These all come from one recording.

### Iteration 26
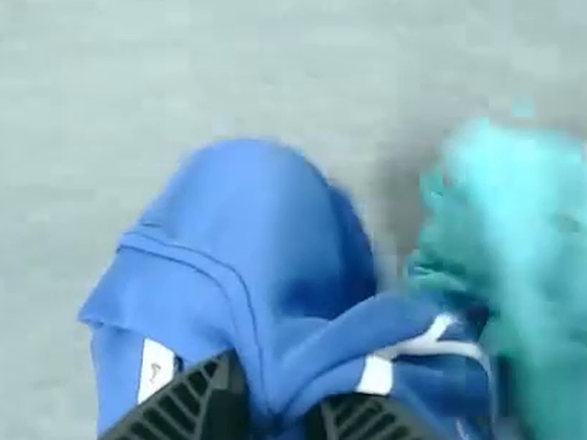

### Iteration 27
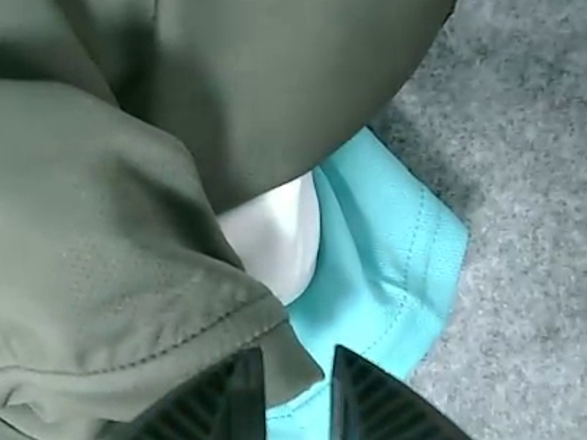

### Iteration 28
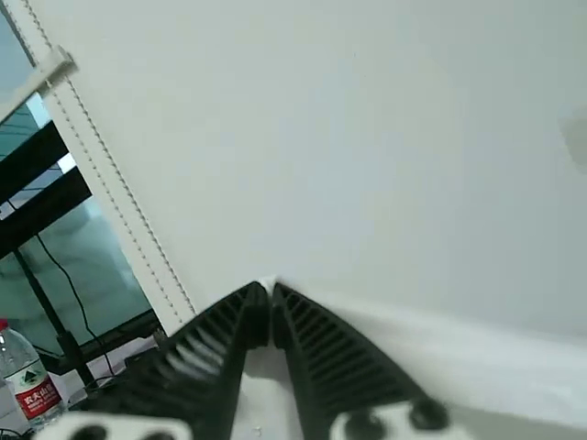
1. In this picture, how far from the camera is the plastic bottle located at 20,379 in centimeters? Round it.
87 centimetres.
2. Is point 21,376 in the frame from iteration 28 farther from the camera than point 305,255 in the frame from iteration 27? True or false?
True.
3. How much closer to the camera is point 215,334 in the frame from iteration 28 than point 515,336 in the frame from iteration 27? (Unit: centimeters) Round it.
13 centimetres.
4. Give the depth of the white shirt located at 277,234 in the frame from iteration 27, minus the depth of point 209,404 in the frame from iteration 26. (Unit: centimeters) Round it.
5 centimetres.
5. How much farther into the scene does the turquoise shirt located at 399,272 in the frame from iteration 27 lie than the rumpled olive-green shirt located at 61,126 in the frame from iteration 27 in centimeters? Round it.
7 centimetres.
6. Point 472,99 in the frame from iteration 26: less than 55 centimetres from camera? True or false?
True.
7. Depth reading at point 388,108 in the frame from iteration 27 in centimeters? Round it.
22 centimetres.
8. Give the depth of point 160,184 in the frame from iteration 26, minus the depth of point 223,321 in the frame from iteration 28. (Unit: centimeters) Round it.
28 centimetres.
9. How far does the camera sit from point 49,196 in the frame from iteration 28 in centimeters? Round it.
139 centimetres.
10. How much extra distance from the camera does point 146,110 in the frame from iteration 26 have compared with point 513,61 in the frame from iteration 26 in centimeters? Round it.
7 centimetres.
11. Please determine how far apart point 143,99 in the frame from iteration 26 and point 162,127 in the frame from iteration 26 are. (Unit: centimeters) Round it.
3 centimetres.
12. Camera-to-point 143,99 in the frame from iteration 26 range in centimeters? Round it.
42 centimetres.
